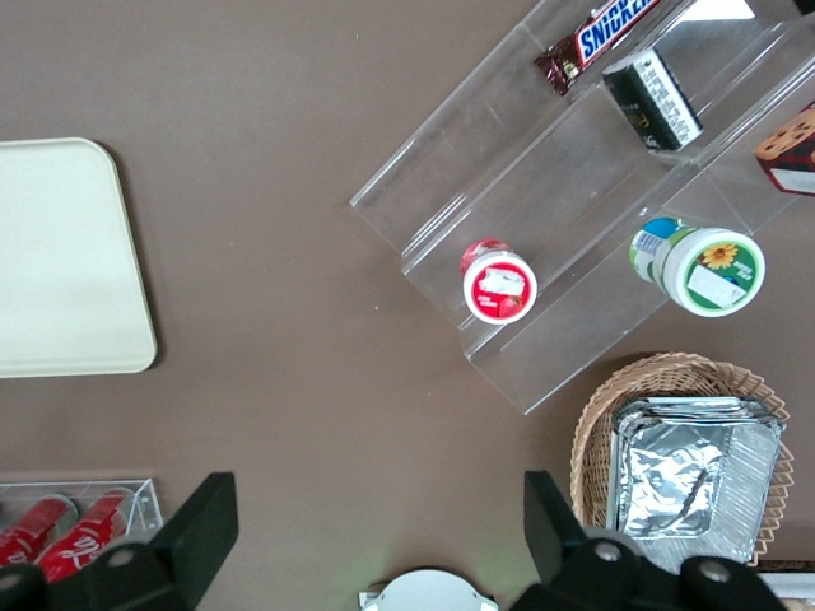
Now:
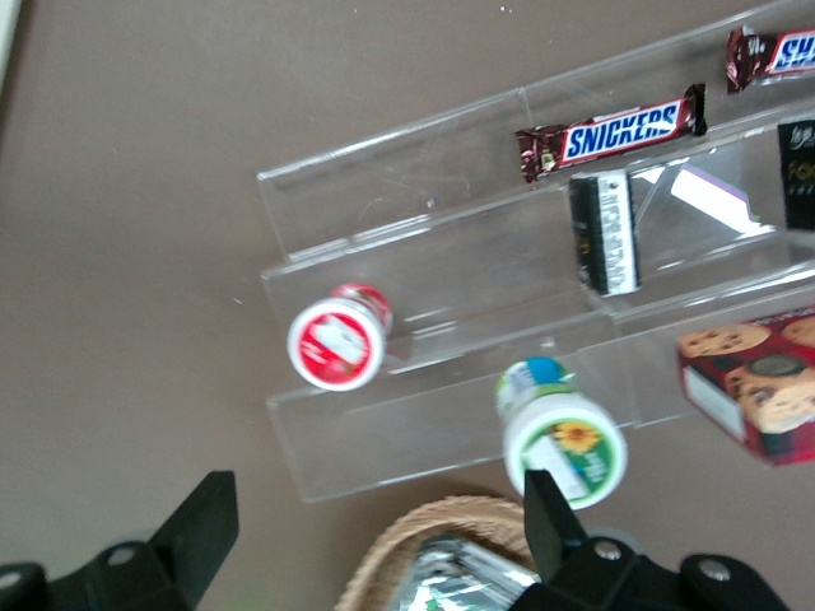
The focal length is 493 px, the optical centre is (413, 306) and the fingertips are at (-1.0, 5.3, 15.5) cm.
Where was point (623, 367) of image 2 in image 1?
[719, 194]
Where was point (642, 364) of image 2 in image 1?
[729, 185]
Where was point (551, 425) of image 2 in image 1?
[698, 257]
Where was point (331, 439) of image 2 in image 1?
[523, 359]
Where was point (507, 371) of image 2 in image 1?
[632, 243]
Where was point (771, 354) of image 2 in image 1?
out of view
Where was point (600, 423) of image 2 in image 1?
[732, 237]
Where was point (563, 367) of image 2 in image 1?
[673, 218]
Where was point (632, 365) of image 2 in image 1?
[723, 190]
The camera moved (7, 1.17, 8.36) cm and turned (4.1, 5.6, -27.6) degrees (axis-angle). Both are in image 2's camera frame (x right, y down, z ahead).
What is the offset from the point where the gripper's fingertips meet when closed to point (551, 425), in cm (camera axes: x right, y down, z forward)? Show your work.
Match in image 1: (698, 257)
Lens distortion: small
Without the rotation = (698, 257) rotated by (-4.1, -5.6, 27.6) degrees = (622, 413)
Disparity in x = 622 - 551 = 71 px
Pixels from centre = 622 - 413 = 209 px
Depth = (focal length * move right - pixels from centre * move ahead) / disparity = (493 * 7 - 209 * 8.36) / 71 = (3451 - 1747.24) / 71 = 1703.76 / 71 = 24.0 cm
Right of the camera = (x - centre x) * depth / focal length = (551 - 413) * 24.0 / 493 = 6.7 cm
Down from the camera = (y - centre y) * depth / focal length = (425 - 306) * 24.0 / 493 = 5.8 cm
Offset = (right, down, depth) - fingertips = (6.7, 5.8, 24.0) - (-1.0, 5.3, 15.5) = (7.7, 0.5, 8.5) cm
Between the fingers? no
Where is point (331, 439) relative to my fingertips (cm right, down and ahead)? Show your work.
Match in image 1: (523, 359)
Lens distortion: small
Without the rotation = (523, 359) rotated by (-4.1, -5.6, 27.6) degrees = (431, 427)
Disparity in x = 431 - 331 = 100 px
Pixels from centre = 431 - 413 = 18 px
Depth = (focal length * move right - pixels from centre * move ahead) / disparity = (493 * 7 - 18 * 8.36) / 100 = (3451 - 150.48) / 100 = 3300.52 / 100 = 33.0 cm
Right of the camera = (x - centre x) * depth / focal length = (331 - 413) * 33.0 / 493 = -5.5 cm
Down from the camera = (y - centre y) * depth / focal length = (439 - 306) * 33.0 / 493 = 8.9 cm
Offset = (right, down, depth) - fingertips = (-5.5, 8.9, 33.0) - (-1.0, 5.3, 15.5) = (-4.5, 3.6, 17.5) cm
Between the fingers? no
